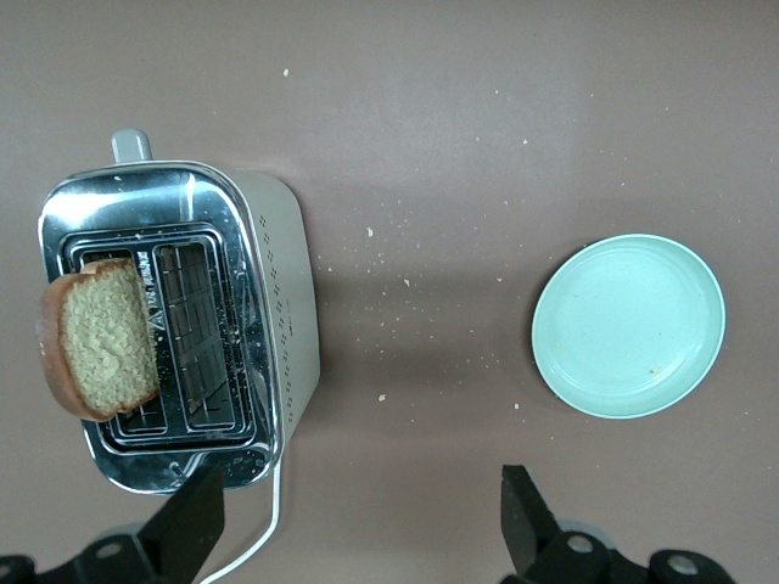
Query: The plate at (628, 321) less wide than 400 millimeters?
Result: Yes
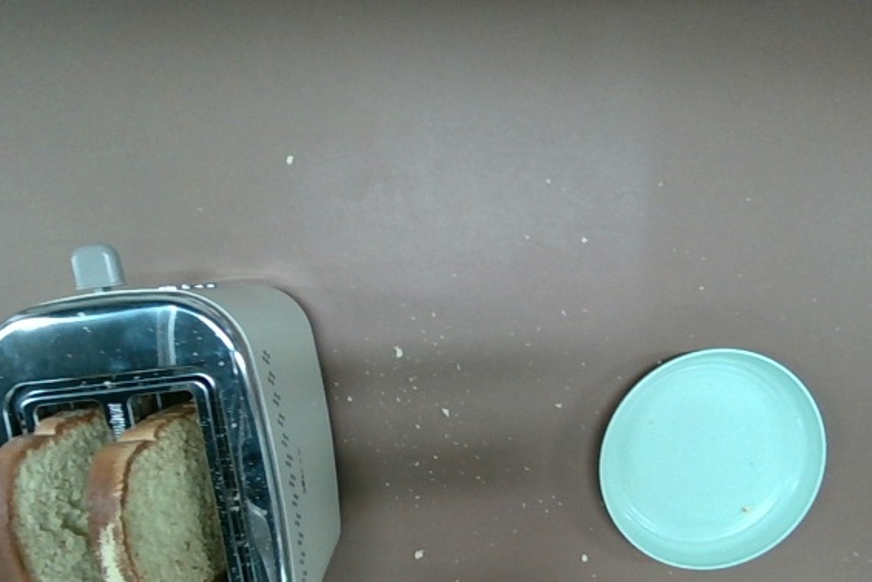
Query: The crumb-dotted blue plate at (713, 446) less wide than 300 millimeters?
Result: Yes
